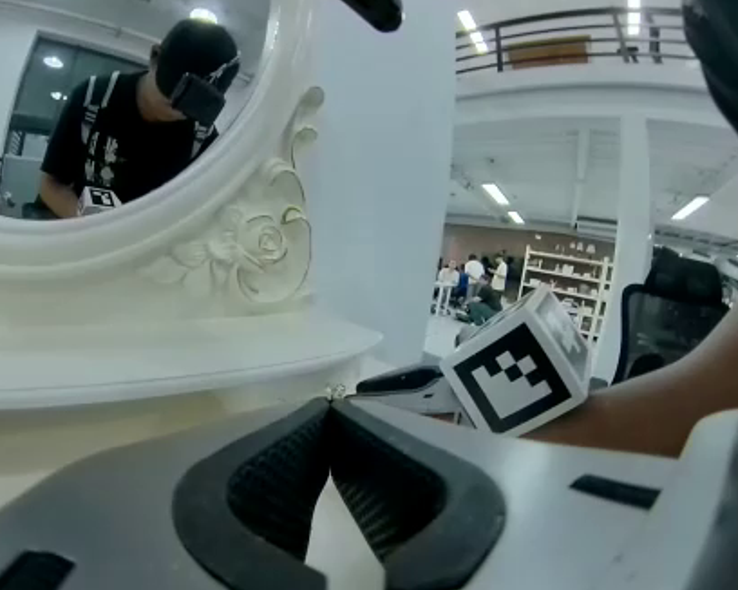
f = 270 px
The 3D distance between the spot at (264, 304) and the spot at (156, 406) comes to 17 cm.
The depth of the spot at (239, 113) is 24 cm.
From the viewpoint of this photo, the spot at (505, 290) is 609 cm away.
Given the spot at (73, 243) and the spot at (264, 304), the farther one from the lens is the spot at (264, 304).
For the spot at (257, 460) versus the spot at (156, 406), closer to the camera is the spot at (257, 460).
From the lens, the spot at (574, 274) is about 577 cm away.
